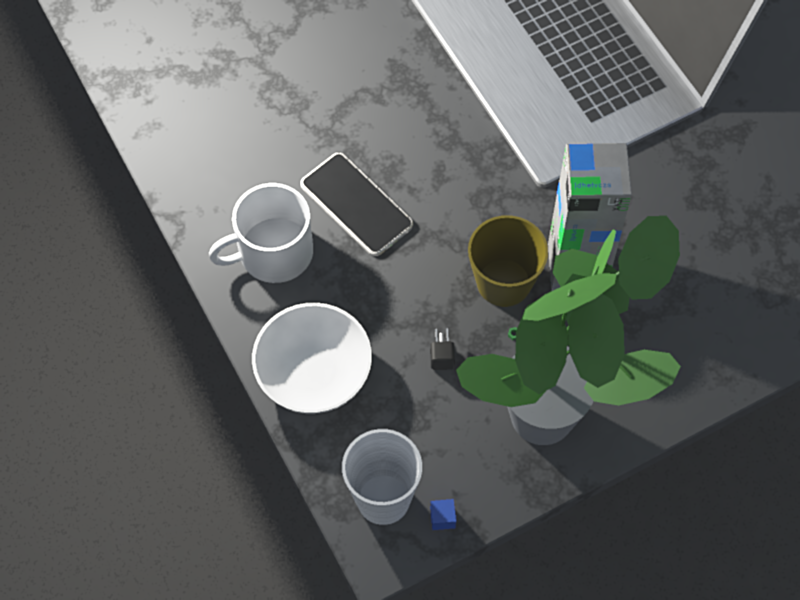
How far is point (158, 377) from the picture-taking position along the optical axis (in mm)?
2505

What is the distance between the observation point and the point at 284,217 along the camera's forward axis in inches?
72.51

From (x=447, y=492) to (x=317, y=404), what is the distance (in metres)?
0.179

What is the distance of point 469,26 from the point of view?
6.427 ft

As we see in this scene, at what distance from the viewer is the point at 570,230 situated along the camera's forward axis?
166.7 cm

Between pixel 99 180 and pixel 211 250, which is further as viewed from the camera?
pixel 99 180

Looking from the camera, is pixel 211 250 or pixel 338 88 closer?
pixel 211 250

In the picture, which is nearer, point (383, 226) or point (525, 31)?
point (383, 226)

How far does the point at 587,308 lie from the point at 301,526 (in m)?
1.084

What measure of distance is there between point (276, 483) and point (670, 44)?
96.2 cm

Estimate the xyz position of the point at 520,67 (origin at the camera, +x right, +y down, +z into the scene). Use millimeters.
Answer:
(153, -296, 1931)

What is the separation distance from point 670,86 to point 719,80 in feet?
0.245

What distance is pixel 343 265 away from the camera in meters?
1.822

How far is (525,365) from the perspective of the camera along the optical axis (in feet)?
4.899

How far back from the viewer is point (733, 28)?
1802 millimetres

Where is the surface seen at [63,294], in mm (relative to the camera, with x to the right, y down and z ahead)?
(-570, -9, 2572)

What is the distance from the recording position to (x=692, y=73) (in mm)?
1900
